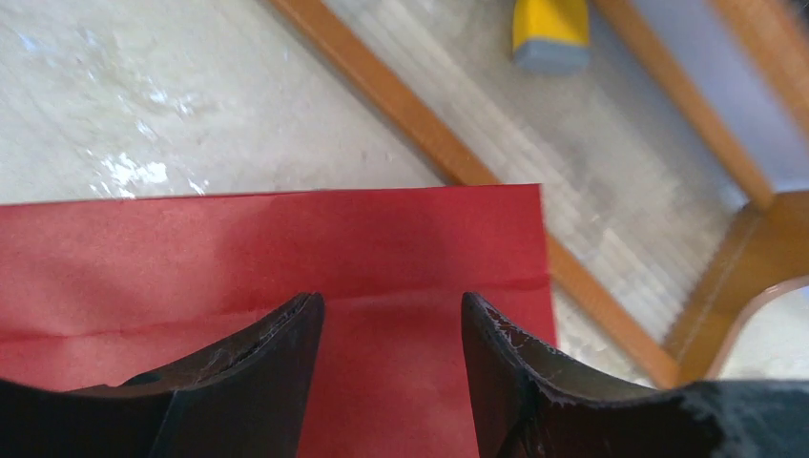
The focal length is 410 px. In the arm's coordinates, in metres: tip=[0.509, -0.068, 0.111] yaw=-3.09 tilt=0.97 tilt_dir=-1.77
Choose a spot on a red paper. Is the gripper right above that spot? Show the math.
Red paper: pixel (138, 277)
Spot straight below the gripper: (346, 288)
Gap right in the picture ≈ -0.099 m
Gap up in the picture ≈ 0.006 m
Picture right, in the arm's axes = (cos(yaw), sin(yaw)) = (cos(-3.09), sin(-3.09)) = (-0.999, -0.052)
Picture up, in the arm's axes = (-sin(yaw), cos(yaw)) = (0.052, -0.999)
Move = gap right · picture right + gap up · picture up = -0.099 · (-0.999, -0.052) + 0.006 · (0.052, -0.999) = (0.099, -0.001) m
Target = tip + move = (0.509, -0.068) + (0.099, -0.001) = (0.608, -0.069) m
Length of the move = √(0.099² + (-0.001)²) = 0.099 m
Lined up (within 0.02 m)? 0.099 ≥ 0.02, so no
